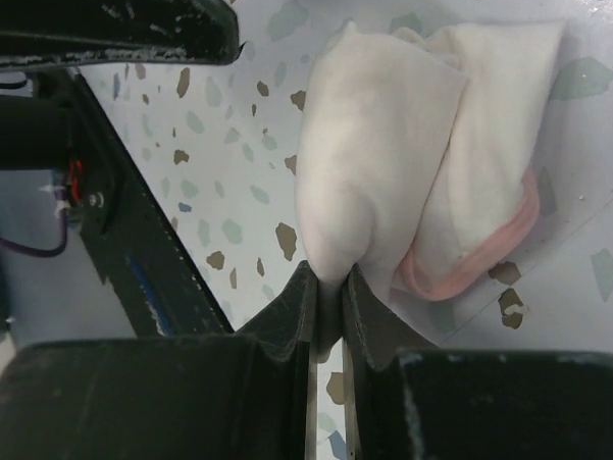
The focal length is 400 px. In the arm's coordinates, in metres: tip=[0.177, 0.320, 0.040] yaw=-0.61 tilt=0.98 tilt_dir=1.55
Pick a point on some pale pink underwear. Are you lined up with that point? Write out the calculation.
Pale pink underwear: pixel (495, 248)
Going straight down, the gripper lands at: (375, 257)
Gap right in the picture ~ 0.055 m
Gap up in the picture ~ 0.013 m
Picture right, in the arm's axes = (cos(yaw), sin(yaw)) = (cos(-0.61), sin(-0.61)) = (0.820, -0.573)
Picture up, in the arm's axes = (-sin(yaw), cos(yaw)) = (0.573, 0.820)
Move = gap right * picture right + gap up * picture up = 0.055 * (0.820, -0.573) + 0.013 * (0.573, 0.820) = (0.053, -0.021) m
Target = tip + move = (0.177, 0.320) + (0.053, -0.021) = (0.230, 0.299) m
Distance to move = sqrt(0.053**2 + (-0.021)**2) = 0.057 m
Lined up (within 0.02 m)? 0.057 >= 0.02, so no
